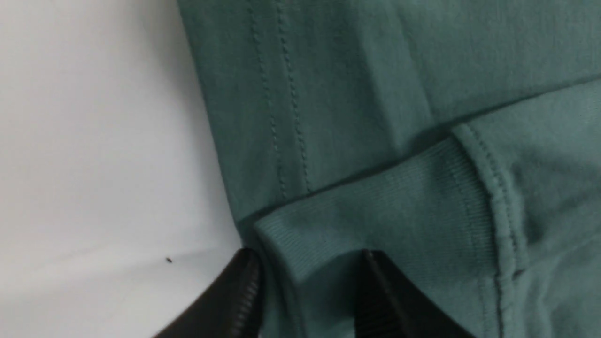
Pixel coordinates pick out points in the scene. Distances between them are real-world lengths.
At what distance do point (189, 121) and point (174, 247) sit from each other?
3.5 centimetres

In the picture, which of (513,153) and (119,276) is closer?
(513,153)

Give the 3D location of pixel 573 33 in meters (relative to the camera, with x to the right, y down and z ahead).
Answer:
(0.064, -0.033, 0.100)

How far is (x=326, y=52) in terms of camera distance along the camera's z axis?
99mm

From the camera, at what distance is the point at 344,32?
96mm

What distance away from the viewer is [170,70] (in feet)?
0.338

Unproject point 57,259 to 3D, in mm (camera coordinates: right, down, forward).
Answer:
(-67, 23, 117)

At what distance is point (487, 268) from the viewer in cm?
10.1

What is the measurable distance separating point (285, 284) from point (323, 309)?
13 millimetres

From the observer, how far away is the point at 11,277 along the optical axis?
118 millimetres

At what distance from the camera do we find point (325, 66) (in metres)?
0.100

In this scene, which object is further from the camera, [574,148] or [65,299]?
[65,299]

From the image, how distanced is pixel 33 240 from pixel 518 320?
0.130 m

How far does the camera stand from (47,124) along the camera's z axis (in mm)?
106

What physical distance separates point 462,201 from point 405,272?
22 millimetres

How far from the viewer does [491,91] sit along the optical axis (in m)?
0.102

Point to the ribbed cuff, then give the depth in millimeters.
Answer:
(399, 207), 102 millimeters
